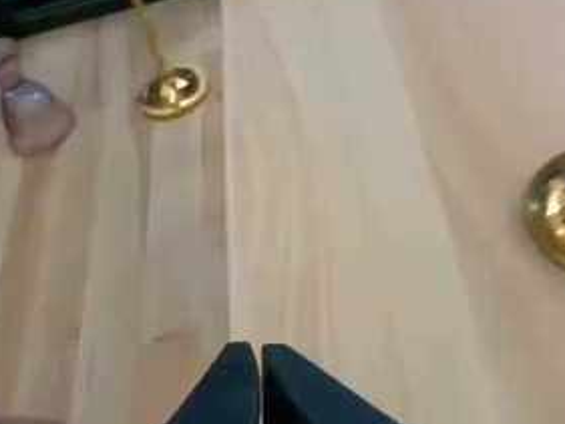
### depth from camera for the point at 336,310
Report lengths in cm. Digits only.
24.9

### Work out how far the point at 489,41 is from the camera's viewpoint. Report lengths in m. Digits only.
0.332

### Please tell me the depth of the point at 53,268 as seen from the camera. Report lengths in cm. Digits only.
49.1

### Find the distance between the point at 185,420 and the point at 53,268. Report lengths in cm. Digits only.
45.0

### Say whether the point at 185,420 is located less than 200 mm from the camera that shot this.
Yes

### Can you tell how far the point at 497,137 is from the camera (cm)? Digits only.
29.1

